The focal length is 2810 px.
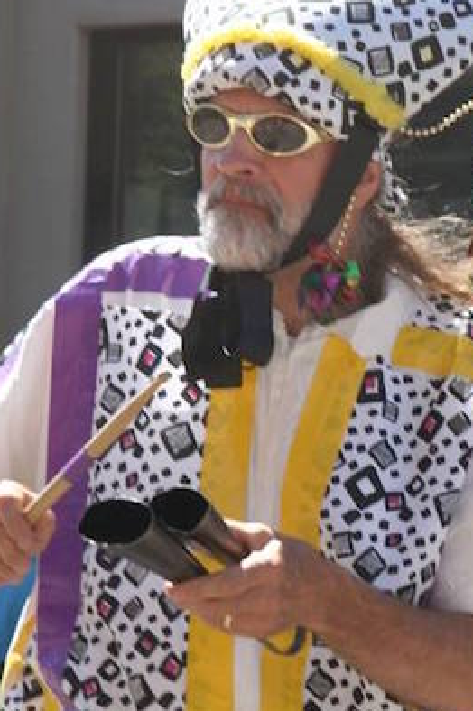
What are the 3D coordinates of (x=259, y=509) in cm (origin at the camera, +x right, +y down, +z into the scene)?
(3, 19, 339)

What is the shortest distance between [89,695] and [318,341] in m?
0.52

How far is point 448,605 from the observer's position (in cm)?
344

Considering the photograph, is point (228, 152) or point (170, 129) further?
point (170, 129)

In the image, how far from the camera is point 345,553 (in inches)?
132

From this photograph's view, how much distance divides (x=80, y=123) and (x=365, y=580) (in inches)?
530

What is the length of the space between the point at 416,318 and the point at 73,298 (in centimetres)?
43

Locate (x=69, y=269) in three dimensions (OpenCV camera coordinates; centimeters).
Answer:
(-99, -51, 1668)

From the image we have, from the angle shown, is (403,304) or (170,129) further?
(170,129)

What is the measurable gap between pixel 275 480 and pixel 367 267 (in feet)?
1.07

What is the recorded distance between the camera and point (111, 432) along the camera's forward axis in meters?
3.12

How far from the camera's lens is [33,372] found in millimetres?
3531

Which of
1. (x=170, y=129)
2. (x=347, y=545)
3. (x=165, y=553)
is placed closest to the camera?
(x=165, y=553)

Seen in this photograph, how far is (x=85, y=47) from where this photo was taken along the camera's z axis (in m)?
16.7

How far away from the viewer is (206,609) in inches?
115

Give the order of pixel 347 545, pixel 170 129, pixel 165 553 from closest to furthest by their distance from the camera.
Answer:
pixel 165 553 → pixel 347 545 → pixel 170 129

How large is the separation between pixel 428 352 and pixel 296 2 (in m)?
0.47

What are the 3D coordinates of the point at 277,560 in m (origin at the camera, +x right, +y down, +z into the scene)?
(0.04, 0.22, 2.97)

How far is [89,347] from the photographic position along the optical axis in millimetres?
3513

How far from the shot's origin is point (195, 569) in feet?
9.47

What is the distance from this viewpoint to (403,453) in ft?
11.2

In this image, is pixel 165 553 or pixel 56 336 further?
pixel 56 336

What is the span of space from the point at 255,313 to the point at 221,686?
1.46ft
